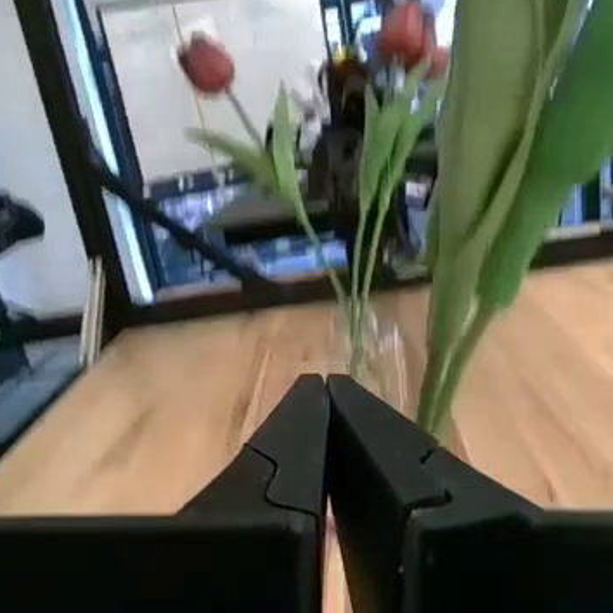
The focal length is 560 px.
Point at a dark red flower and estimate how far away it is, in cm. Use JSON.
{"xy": [203, 56], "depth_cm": 42.8}
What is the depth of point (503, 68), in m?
0.108
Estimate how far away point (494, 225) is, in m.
0.122
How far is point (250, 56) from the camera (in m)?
3.091
